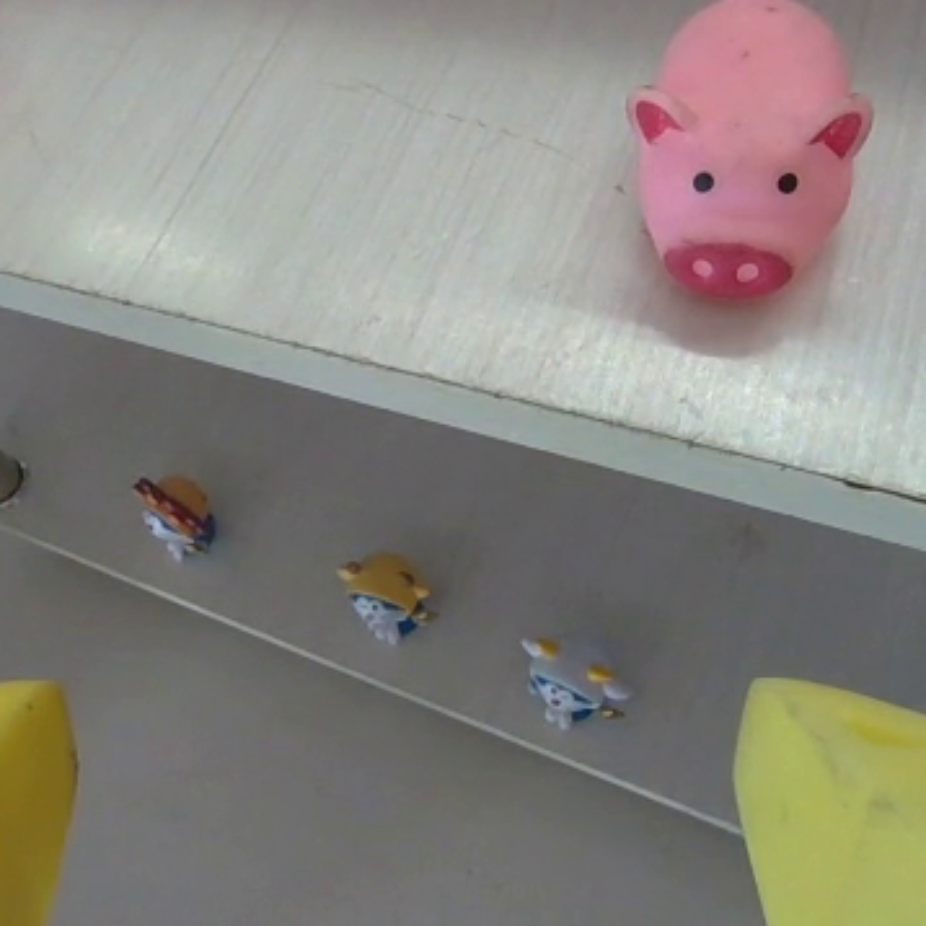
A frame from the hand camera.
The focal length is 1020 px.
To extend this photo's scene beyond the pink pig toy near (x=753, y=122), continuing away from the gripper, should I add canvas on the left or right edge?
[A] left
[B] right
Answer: [B] right
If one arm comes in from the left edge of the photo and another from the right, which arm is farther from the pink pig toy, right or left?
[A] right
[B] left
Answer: [B] left
